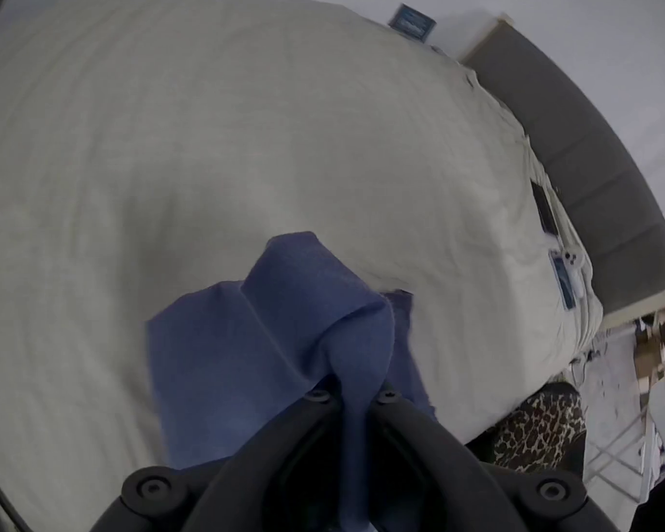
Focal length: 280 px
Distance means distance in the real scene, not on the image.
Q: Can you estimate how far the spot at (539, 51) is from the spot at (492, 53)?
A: 21.1 cm
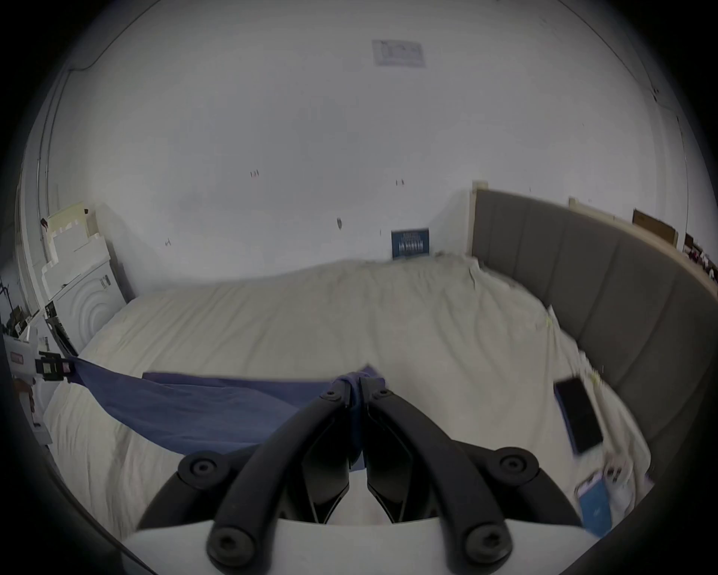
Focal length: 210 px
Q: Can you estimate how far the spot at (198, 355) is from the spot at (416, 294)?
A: 66.2 cm
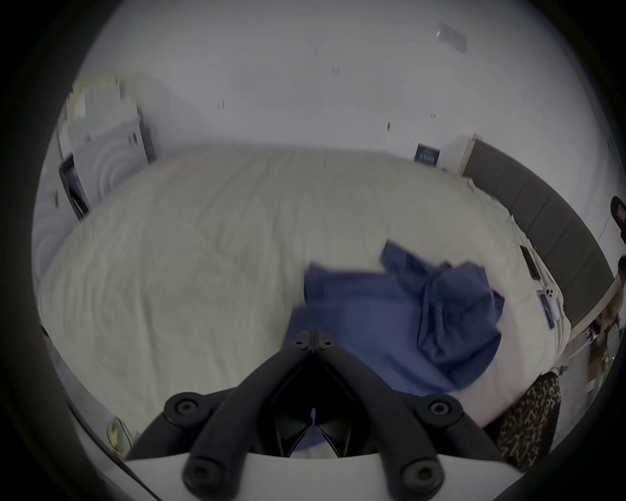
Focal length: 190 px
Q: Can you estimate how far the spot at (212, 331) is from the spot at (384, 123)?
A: 119.8 cm
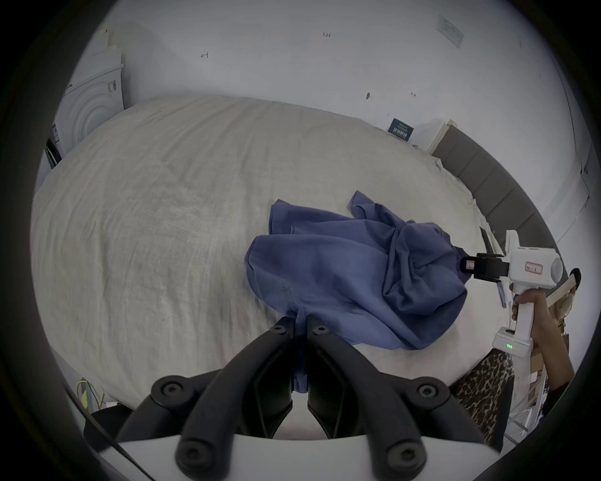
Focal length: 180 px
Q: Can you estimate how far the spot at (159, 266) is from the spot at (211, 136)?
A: 35.8 cm
